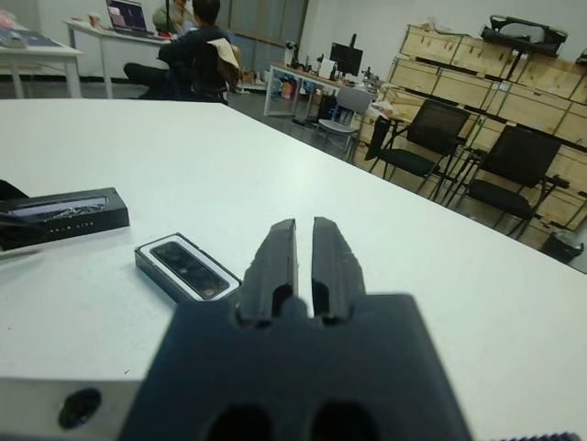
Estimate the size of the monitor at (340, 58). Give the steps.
True size ≈ 41.3 cm
Edge pixels: (330, 56), (360, 63)
Apparent size = √((360 - 330)² + (63 - 56)²) = 31 px
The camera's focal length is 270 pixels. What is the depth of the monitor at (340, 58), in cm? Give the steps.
Distance = focal length × true size / apparent size = 270 × 41.3 / 31 = 359.7 cm
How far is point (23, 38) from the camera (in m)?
1.07
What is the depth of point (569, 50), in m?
1.81
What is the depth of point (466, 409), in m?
0.23
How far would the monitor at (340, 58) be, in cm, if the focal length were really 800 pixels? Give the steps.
Distance = focal length × true size / apparent size = 800 × 41.3 / 31 = 1065.8 cm
